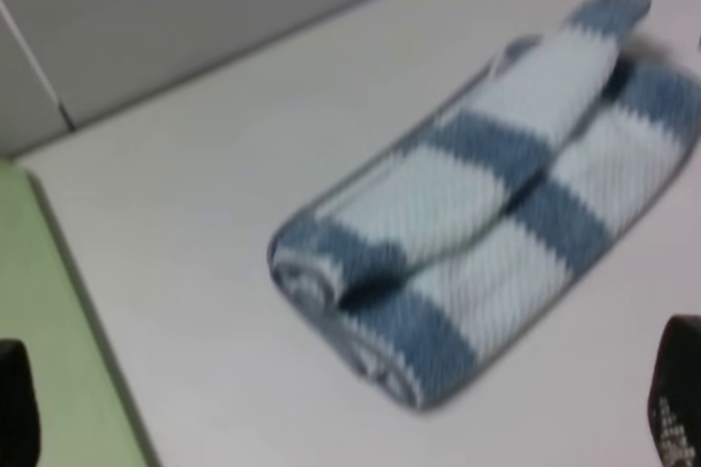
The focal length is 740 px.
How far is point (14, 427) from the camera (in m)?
0.10
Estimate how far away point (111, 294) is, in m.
0.53
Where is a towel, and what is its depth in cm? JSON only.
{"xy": [425, 261], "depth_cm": 46.5}
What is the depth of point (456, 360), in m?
0.45
